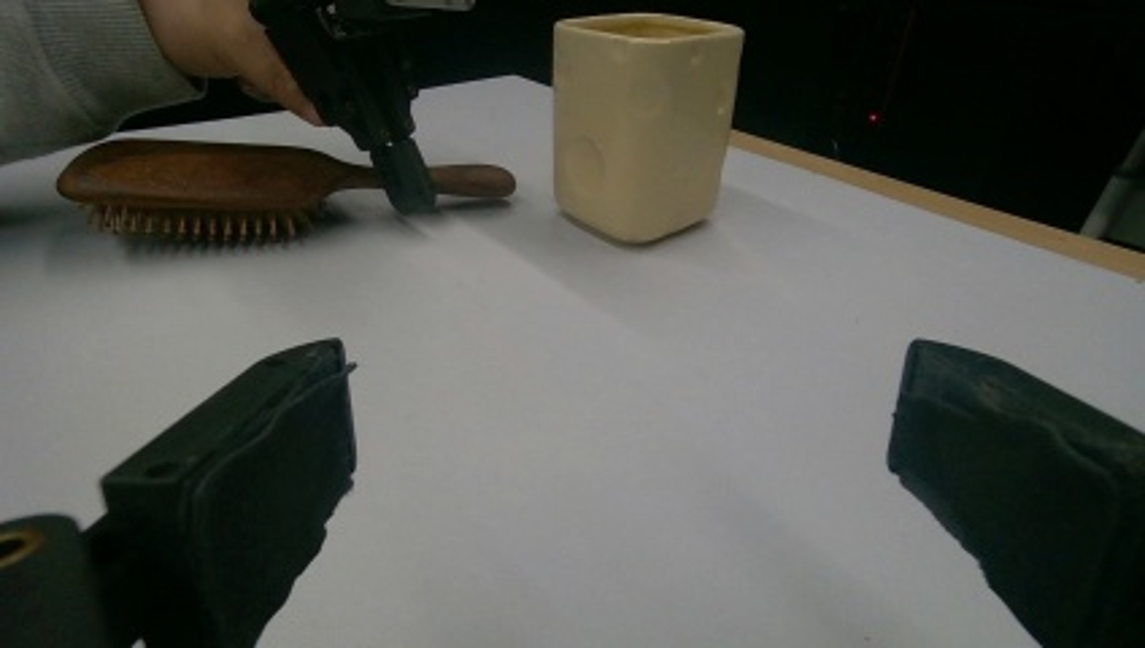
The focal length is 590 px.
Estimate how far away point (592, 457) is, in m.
0.206
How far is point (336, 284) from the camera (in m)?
0.298
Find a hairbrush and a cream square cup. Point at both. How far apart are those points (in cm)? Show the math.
Hairbrush: at (195, 193), depth: about 31.2 cm
Cream square cup: at (646, 66), depth: about 27.6 cm
Gap in the image plane: about 24.2 cm
Depth gap = 31.2 - 27.6 = 3.6 cm
Straight-line distance = sqrt(gap in the image plane^2 + depth gap^2) = sqrt(24.2^2 + 3.6^2) = 24.5 cm
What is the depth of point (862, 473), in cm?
20.1
